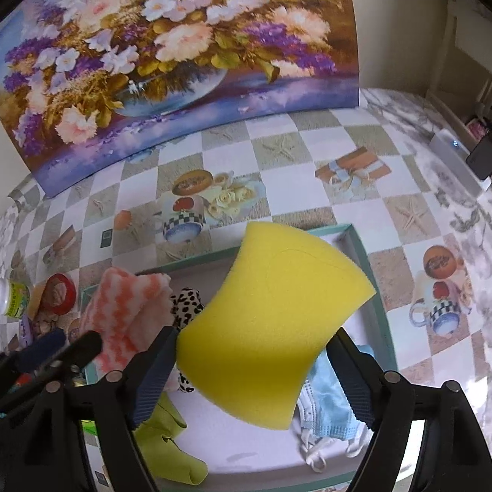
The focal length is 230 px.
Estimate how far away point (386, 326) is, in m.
0.17
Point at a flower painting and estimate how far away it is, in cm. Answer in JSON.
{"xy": [97, 106], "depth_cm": 23.1}
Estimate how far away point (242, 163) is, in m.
0.27
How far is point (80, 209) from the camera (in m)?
0.30
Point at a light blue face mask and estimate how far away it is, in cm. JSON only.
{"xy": [327, 417], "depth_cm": 14.9}
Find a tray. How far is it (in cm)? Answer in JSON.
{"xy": [245, 456], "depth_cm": 16.9}
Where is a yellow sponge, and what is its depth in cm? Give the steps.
Position in the image: (289, 290)
Edges: (219, 290), (318, 354)
Span in pixels = √((318 - 219)² + (354 - 290)²) = 118 px
Actual span ≈ 5.6 cm
Depth = focal length × actual span / span in pixels = 230 × 5.6 / 118 = 10.9 cm
